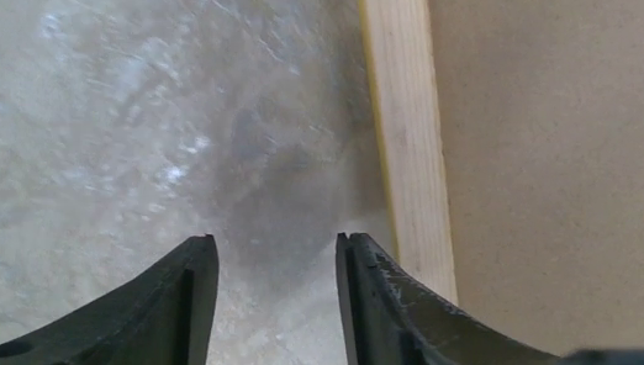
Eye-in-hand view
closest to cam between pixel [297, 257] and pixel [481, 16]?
Pixel [481, 16] is closer to the camera.
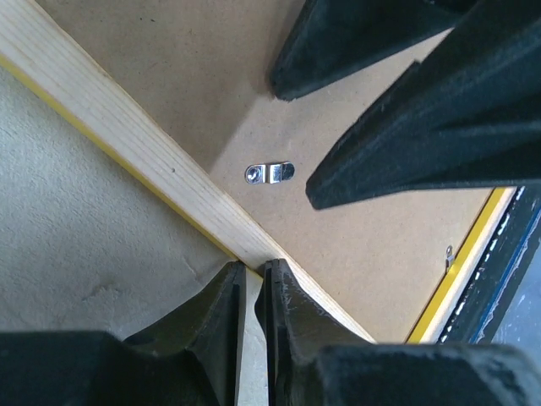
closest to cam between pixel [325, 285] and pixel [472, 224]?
Pixel [325, 285] is closer to the camera.
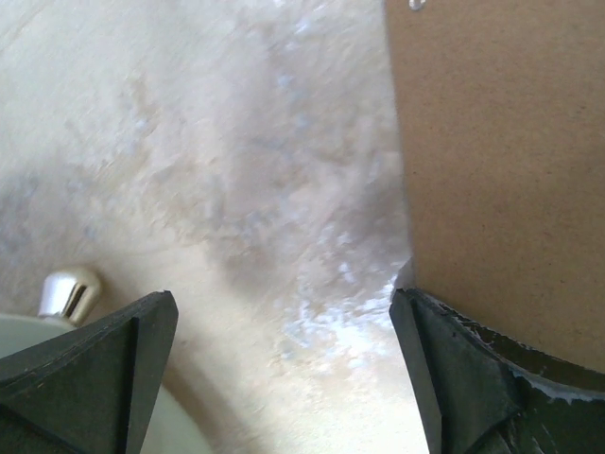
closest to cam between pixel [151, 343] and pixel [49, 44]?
Pixel [151, 343] is closer to the camera.
